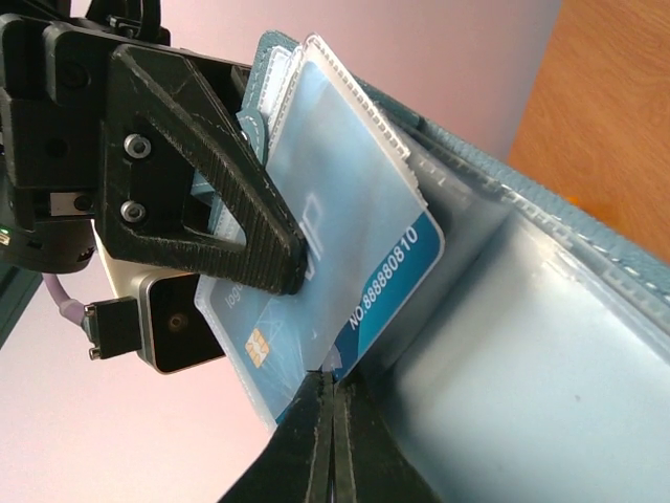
[request] How distant is pixel (x=586, y=377) from pixel (x=211, y=199)? Report lengths in cm.
[reply] 11.6 centimeters
[request] At which pixel can you see the blue credit card, and how far away, in cm?
[reply] (x=379, y=281), 8.1 centimeters
[request] Give me the range from the camera to the card holder at (x=571, y=346). Report lengths in cm.
[reply] 6.9 centimeters
[request] Depth reading at pixel (x=331, y=35)? Report lengths in cm.
[reply] 61.8 centimeters
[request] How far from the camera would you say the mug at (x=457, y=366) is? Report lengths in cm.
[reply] Can't see any mug
